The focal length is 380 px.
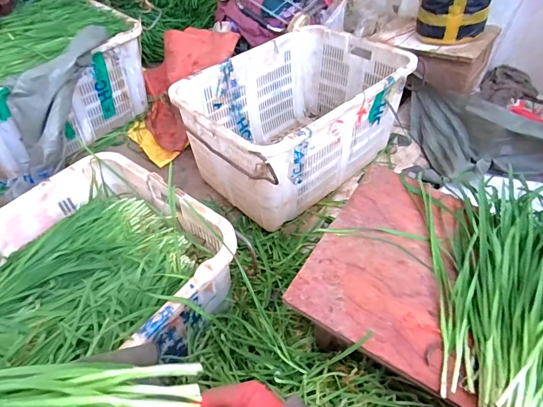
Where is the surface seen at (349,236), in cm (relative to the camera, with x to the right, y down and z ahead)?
(14.2, 6.0, 69.7)

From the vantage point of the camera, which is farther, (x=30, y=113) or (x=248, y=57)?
(x=248, y=57)

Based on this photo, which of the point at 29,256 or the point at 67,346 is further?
the point at 29,256

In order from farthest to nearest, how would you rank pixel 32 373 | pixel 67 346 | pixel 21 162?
1. pixel 21 162
2. pixel 67 346
3. pixel 32 373

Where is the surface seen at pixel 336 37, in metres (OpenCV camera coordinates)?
(0.248, -0.631, 1.450)

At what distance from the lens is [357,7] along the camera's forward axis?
1.869 meters

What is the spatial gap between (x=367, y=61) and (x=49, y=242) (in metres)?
1.185

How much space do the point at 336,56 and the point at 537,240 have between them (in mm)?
1052

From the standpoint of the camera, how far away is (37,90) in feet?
3.632

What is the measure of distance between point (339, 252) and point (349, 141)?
588 mm

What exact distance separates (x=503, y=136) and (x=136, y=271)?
3.999 ft

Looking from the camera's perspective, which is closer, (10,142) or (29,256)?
(29,256)

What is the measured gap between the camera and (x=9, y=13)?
128.4 centimetres

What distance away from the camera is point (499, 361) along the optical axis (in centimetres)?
53.1

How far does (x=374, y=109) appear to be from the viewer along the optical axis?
1193mm

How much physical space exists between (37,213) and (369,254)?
2.352 ft

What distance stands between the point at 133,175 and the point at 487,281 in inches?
29.09

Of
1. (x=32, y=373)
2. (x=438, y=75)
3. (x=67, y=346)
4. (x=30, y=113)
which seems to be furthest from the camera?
(x=438, y=75)

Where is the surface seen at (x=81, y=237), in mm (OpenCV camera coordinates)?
(-395, 72, 771)

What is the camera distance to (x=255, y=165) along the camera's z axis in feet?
3.127

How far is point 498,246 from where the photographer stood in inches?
26.17

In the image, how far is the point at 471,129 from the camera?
1430mm

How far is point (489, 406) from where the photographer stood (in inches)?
19.50
